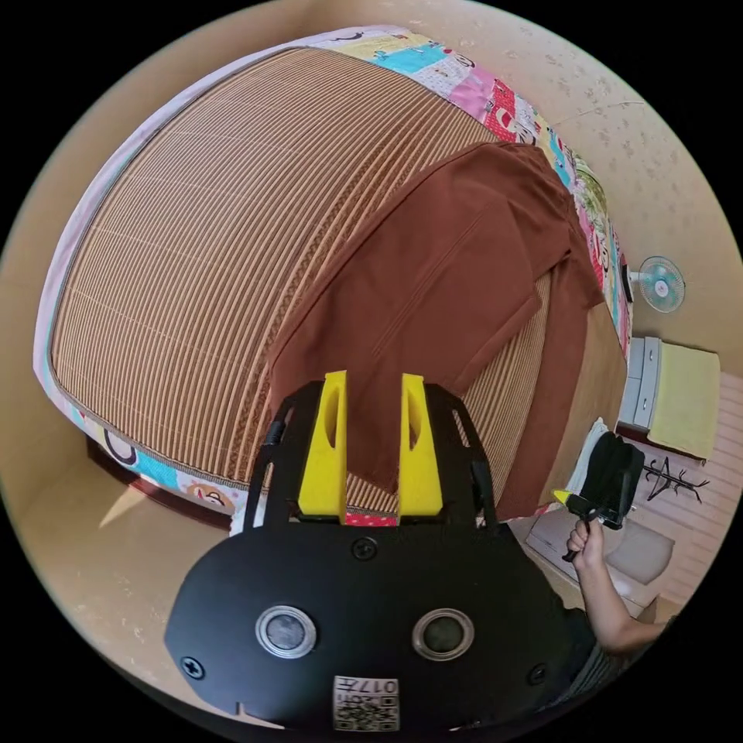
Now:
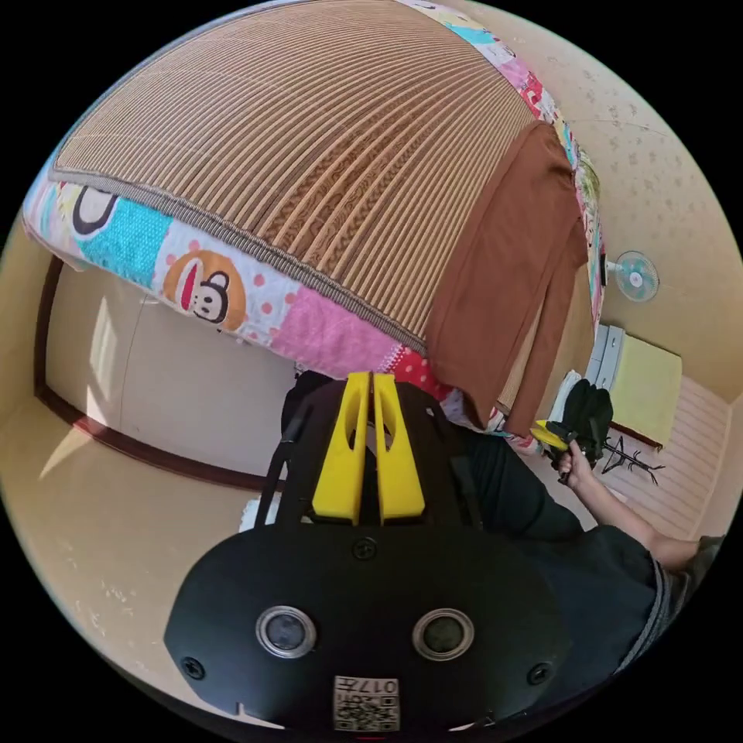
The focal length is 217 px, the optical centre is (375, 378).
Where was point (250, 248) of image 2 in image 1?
[223, 482]
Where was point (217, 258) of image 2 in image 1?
[208, 486]
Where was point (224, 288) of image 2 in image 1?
[218, 497]
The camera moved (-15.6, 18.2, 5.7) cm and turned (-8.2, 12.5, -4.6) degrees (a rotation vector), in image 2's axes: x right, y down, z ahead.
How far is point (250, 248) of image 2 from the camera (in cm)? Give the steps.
Match in image 1: (223, 482)
Lens distortion: too large to triangulate
Depth by eye ≈ 12.8 cm
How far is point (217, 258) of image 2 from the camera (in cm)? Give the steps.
Match in image 1: (208, 486)
Lens distortion: too large to triangulate
Depth by eye ≈ 11.9 cm
